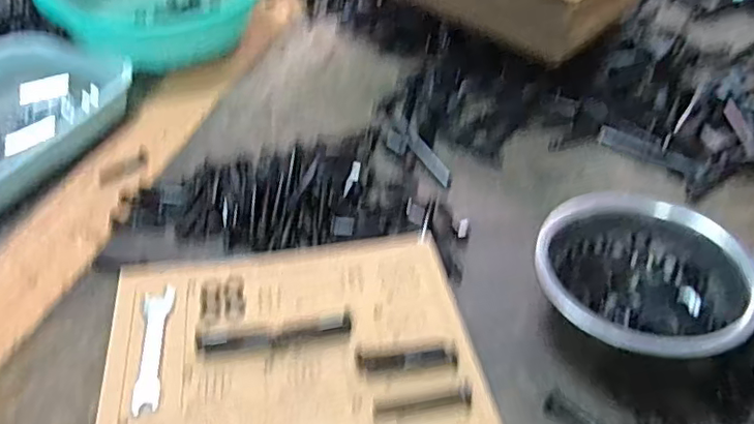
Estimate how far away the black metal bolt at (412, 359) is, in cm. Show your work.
Edge pixels: (355, 362), (457, 354)
Actual span across the view: about 8.3 cm
Span in pixels = sqrt((457 - 355)^2 + (362 - 354)^2) = 102 px
Focal length: about 590 px
Depth = focal length * actual span / span in pixels = 590 * 8.3 / 102 = 48.0 cm
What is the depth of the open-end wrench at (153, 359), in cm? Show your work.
Edge pixels: (161, 293), (141, 416)
Actual span across the view: about 10.4 cm
Span in pixels = sqrt((161 - 141)^2 + (416 - 293)^2) = 125 px
Depth = focal length * actual span / span in pixels = 590 * 10.4 / 125 = 49.1 cm
